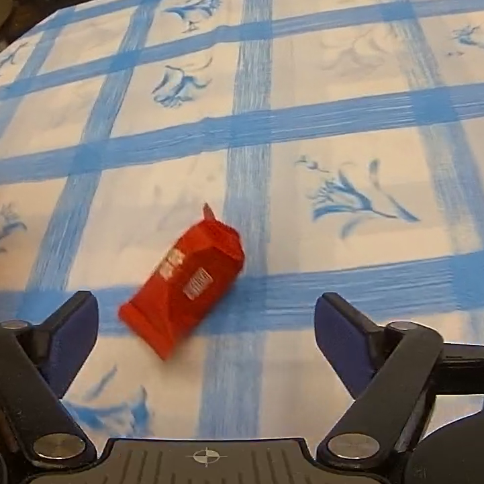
### From the viewpoint of someone looking out from the camera, is the blue-checked white cloth at (466, 136) on their right or left? Format: JSON
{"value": "right"}

### For the part of the blue-checked white cloth at (466, 136) to be deleted by the crop, which half of the frame should be trimmed off, right or left? Format: JSON
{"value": "right"}

